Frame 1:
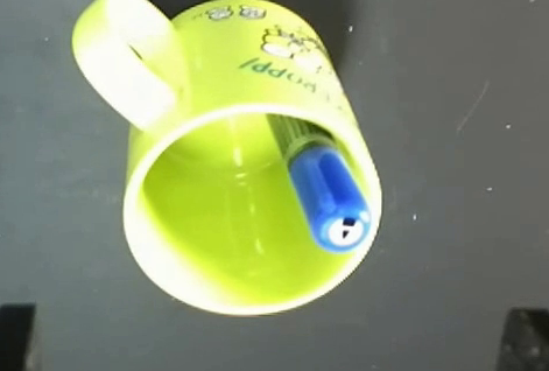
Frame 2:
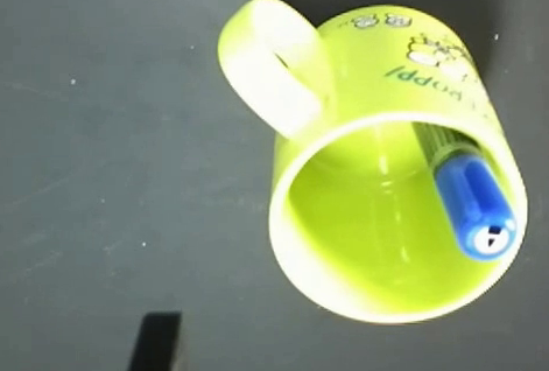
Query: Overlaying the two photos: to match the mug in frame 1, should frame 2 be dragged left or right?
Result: left
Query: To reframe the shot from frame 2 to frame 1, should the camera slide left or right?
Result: right
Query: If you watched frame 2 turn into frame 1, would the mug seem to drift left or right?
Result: left
